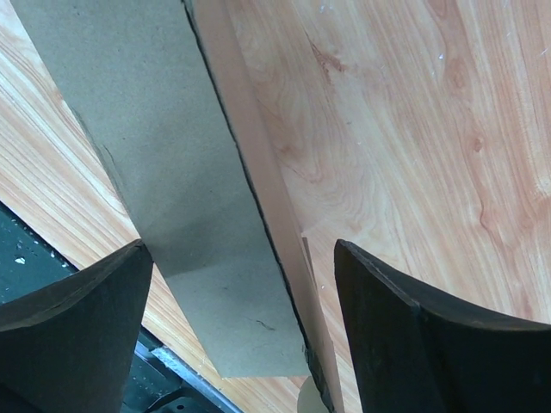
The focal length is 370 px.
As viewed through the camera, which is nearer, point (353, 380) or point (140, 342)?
point (140, 342)

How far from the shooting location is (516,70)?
22.1 cm

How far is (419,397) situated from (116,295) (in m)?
0.08

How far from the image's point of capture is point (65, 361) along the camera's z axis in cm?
7.5

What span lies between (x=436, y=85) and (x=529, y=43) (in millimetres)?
53

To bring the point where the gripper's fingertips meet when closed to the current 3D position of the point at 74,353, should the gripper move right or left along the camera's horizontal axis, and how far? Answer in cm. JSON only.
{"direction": "left", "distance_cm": 2.6}

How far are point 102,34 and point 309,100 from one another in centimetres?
13.2

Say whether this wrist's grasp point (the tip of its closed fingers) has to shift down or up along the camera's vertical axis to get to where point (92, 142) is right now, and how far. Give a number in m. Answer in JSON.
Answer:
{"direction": "up", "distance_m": 0.037}

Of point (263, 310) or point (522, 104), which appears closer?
point (263, 310)

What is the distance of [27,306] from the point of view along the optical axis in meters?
0.08

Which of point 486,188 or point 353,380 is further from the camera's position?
point 353,380

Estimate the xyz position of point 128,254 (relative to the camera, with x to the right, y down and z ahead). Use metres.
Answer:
(-0.049, 0.016, 0.120)

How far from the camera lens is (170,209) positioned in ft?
0.40

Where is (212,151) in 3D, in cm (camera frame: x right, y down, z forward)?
(-1.9, -1.7, 11.0)

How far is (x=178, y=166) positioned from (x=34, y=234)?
165mm

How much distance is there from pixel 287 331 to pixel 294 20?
0.15 meters

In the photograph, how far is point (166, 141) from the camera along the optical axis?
110mm

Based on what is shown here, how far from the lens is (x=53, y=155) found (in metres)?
0.20

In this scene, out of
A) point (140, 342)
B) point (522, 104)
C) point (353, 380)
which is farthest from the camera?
point (353, 380)

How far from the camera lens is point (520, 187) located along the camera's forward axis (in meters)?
0.26

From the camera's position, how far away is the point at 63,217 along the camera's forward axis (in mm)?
218

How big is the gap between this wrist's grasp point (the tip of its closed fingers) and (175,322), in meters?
0.15

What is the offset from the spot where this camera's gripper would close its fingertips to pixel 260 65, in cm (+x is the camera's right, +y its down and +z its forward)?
(1.1, -9.2, 4.7)

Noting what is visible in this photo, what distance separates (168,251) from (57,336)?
0.201 ft

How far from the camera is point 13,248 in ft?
0.72

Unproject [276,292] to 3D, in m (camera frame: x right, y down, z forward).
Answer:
(0.000, 0.031, 0.135)

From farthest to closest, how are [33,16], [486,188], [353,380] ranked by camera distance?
[353,380], [486,188], [33,16]
